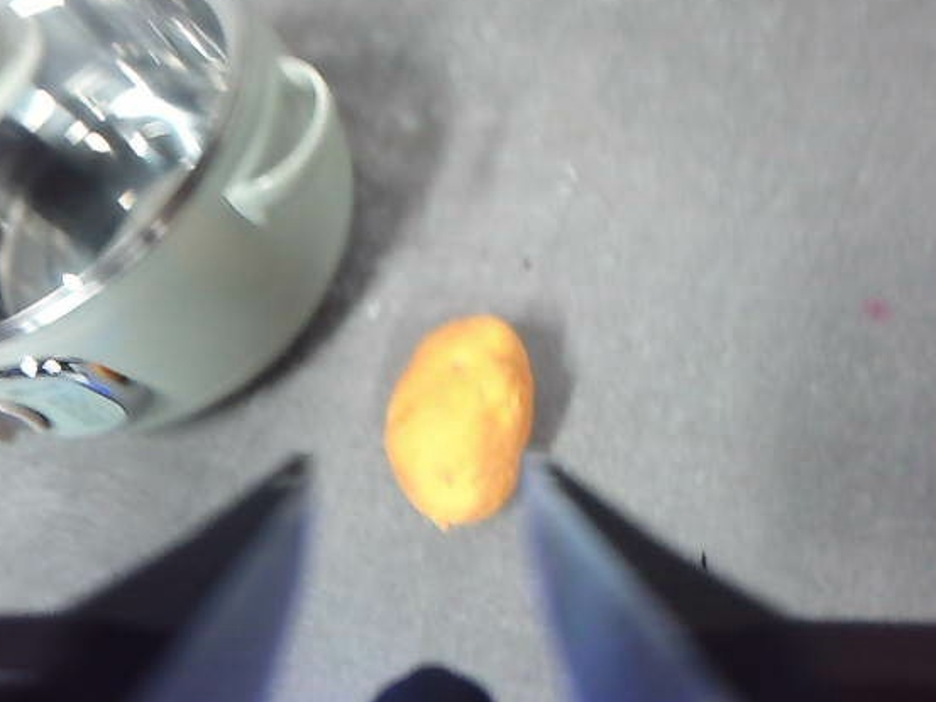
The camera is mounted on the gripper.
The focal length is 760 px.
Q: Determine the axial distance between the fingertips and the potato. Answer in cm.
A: 16.8
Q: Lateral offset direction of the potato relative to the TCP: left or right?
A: right
